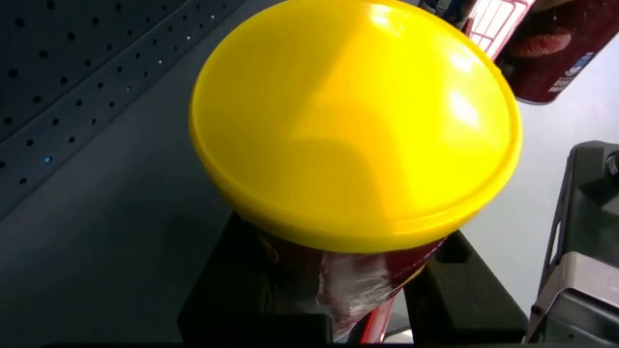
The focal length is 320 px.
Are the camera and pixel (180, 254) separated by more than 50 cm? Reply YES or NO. NO
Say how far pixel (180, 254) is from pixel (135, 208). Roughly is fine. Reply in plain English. About 6 cm, straight-line.
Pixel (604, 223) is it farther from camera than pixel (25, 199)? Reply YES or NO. YES
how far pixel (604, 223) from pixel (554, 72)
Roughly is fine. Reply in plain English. Straight line: 27 cm.
